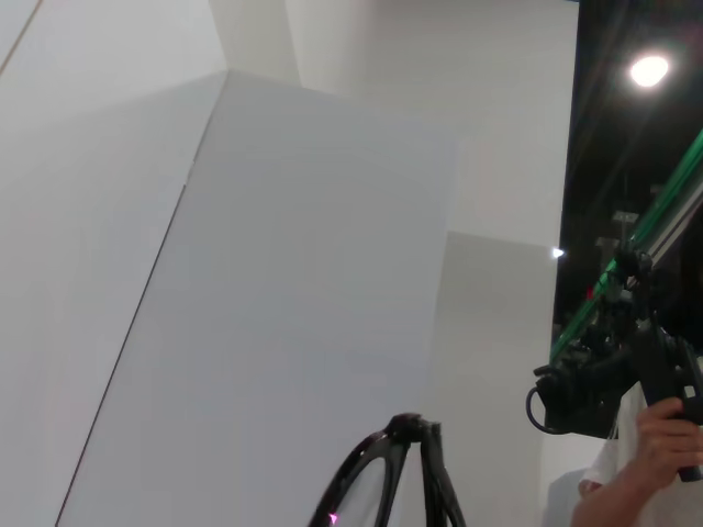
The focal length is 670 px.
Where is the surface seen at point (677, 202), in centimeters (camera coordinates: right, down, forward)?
(170.1, -32.9, 345.3)

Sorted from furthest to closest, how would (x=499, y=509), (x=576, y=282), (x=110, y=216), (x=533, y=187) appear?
(x=576, y=282) → (x=533, y=187) → (x=499, y=509) → (x=110, y=216)

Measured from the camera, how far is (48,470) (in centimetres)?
76.9

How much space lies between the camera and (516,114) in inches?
90.61

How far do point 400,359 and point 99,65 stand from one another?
0.51 meters

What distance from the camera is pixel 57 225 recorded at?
0.70 metres

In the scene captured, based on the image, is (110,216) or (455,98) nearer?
(110,216)

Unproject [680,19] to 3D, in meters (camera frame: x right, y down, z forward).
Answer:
(1.689, -1.247, 3.390)

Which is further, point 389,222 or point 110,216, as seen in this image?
point 389,222

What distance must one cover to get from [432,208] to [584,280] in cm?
520.4

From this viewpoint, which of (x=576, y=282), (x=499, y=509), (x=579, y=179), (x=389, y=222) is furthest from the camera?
(x=576, y=282)

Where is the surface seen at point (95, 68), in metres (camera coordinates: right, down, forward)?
(-0.266, -0.212, 0.720)

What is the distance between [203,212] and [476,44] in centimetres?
177.2

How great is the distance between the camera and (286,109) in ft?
3.46

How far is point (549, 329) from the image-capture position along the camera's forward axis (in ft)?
6.45

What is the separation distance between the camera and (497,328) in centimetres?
197.2

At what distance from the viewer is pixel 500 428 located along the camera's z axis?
1848 millimetres

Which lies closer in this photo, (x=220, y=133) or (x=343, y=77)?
(x=220, y=133)

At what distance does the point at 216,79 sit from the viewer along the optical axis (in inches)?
41.05

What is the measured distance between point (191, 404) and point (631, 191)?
457.1cm

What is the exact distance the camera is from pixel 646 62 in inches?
134.11

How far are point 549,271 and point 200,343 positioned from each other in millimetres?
1410

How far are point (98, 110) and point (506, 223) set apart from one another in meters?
1.59
